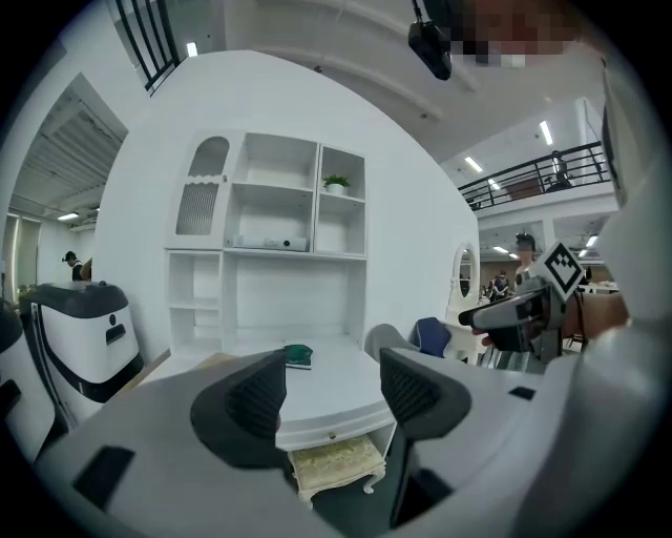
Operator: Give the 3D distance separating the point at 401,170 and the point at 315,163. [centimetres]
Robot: Roughly 92.9 centimetres.
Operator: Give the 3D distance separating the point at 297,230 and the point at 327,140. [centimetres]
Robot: Roughly 77.0 centimetres.
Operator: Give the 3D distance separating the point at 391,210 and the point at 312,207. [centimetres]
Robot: Roughly 73.4 centimetres.
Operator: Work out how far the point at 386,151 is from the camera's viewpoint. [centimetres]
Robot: I'd say 119.2 centimetres.
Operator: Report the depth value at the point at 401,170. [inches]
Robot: The camera is 48.7 inches from the point at 401,170.
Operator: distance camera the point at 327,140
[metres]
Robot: It's about 1.010 metres away.
